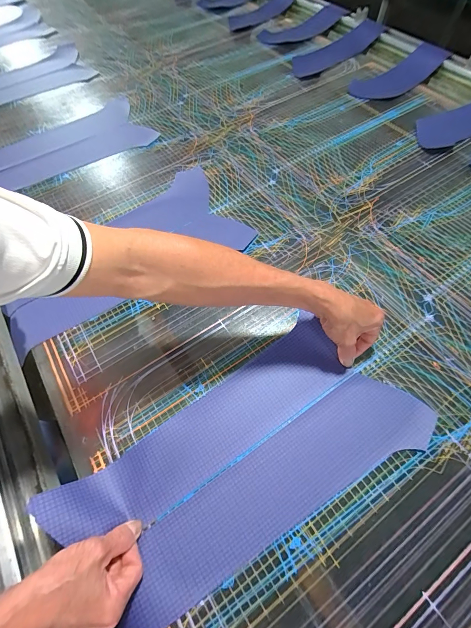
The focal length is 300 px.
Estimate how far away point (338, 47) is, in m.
0.862
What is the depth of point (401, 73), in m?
0.752
